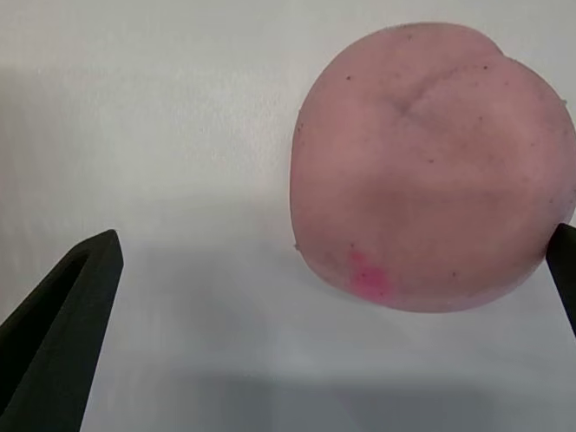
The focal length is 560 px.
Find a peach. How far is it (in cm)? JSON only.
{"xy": [432, 166], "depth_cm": 12.5}
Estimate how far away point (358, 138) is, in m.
0.128
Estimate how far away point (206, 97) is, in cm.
17.8
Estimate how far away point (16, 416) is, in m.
0.077
